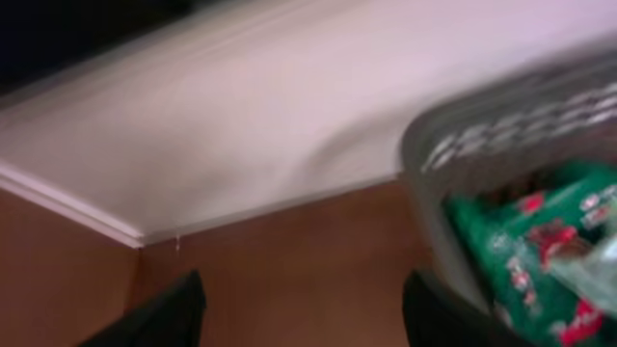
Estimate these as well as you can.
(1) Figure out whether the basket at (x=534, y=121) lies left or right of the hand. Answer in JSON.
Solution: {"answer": "right"}
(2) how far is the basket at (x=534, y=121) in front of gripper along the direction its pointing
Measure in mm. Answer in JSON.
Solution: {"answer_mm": 265}
